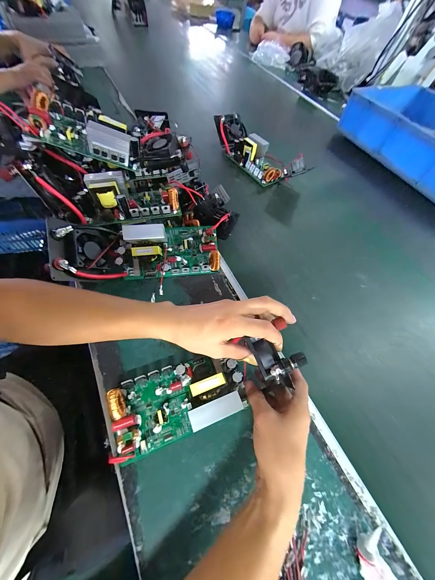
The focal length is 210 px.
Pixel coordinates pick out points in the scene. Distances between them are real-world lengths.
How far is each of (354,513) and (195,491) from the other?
20.5 cm

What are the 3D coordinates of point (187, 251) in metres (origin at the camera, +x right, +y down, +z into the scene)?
(-0.061, -0.077, 0.427)

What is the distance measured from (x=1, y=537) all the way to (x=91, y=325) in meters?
0.26

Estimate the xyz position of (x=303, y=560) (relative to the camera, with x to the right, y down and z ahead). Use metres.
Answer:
(0.100, 0.314, 0.248)

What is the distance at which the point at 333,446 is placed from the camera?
30.9cm

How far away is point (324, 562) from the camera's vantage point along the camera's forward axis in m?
0.25

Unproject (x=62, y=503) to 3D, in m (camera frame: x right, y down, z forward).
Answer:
(-0.254, 0.350, 0.351)

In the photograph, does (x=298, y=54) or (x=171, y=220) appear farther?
(x=298, y=54)

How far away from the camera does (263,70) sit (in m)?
1.04

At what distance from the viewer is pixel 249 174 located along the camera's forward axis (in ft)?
2.06

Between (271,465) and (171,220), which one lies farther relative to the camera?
(171,220)

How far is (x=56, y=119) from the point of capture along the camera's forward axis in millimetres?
431

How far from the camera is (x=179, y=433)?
29.5cm

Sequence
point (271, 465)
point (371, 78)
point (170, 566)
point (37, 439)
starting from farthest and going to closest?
point (371, 78) > point (37, 439) > point (170, 566) > point (271, 465)

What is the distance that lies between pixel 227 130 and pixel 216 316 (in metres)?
0.68

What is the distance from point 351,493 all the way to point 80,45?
5.140 feet

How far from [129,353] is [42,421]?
7.59 inches

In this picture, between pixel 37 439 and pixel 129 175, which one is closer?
pixel 37 439

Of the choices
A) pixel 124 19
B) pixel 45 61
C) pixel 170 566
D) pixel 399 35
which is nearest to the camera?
pixel 170 566

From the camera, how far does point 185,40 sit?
1.25 meters

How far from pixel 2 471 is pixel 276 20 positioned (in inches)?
76.14

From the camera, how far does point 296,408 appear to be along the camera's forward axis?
0.824 feet

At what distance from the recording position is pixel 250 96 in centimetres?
110.1
